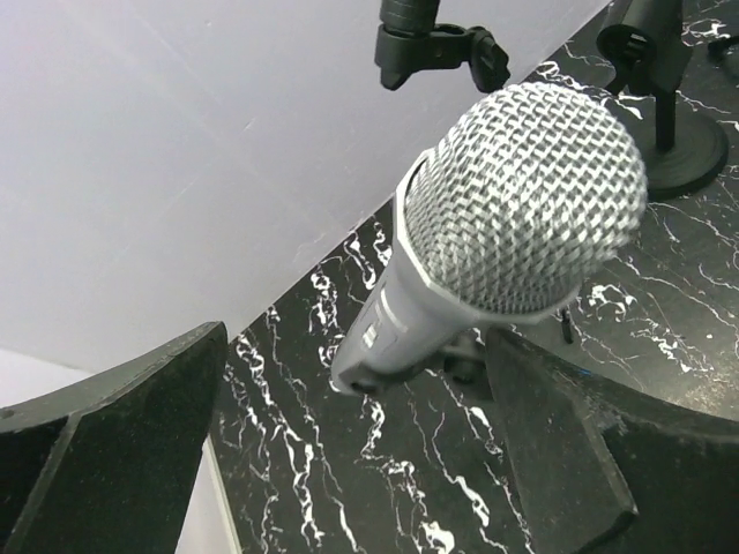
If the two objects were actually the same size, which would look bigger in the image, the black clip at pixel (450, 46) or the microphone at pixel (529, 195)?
the microphone
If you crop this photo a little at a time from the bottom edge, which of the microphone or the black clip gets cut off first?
the microphone
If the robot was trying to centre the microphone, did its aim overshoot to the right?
no
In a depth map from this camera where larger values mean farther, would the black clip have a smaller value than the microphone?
no
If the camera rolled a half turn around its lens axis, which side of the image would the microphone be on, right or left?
left
